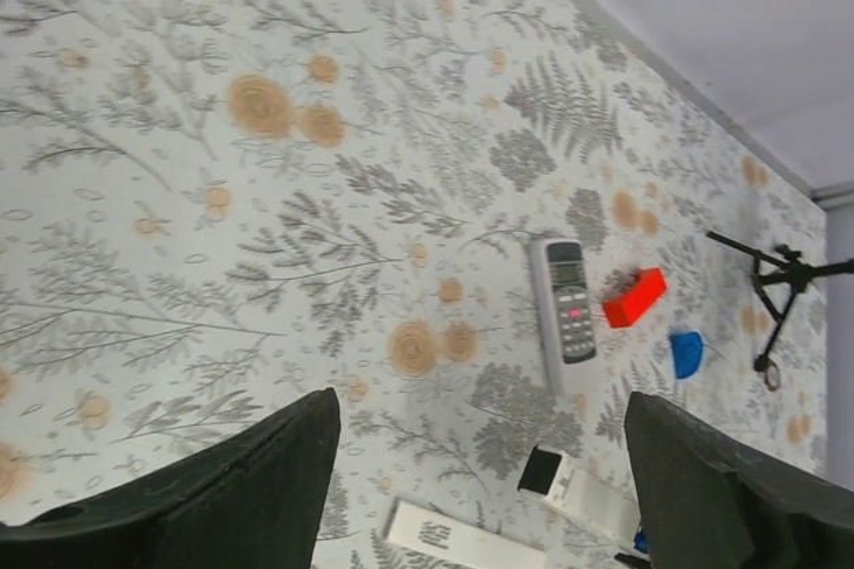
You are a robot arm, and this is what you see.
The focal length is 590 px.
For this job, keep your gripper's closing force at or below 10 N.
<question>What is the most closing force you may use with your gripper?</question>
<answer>10 N</answer>
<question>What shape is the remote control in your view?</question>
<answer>A long, slim rectangle</answer>
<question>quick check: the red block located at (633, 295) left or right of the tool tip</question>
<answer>right</answer>
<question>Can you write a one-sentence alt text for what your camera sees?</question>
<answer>Dark gripper fingers hover over a plant-patterned surface with a remote control and several small objects scattered on it.</answer>
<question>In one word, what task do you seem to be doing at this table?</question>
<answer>Picking</answer>
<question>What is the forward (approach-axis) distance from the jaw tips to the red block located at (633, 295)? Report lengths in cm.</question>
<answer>29.8 centimetres</answer>
